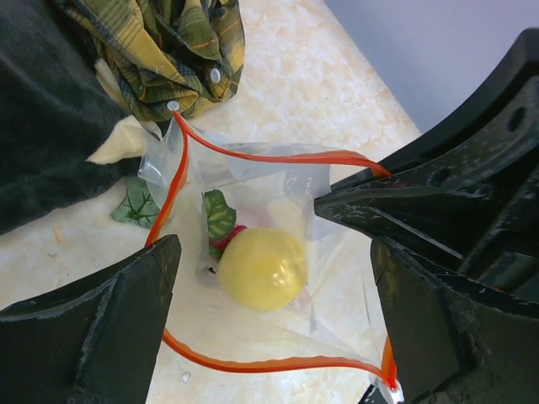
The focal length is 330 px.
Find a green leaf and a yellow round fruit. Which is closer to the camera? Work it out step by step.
Green leaf: at (137, 209), depth ≈ 35.8 cm
Yellow round fruit: at (263, 268), depth ≈ 27.2 cm
Compare the depths: 27.2 < 35.8
Closer to the camera: yellow round fruit
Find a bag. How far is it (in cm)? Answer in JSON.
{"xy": [272, 284], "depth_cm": 27.2}
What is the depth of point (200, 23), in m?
0.282
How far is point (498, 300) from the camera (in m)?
0.077
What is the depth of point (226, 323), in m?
0.362
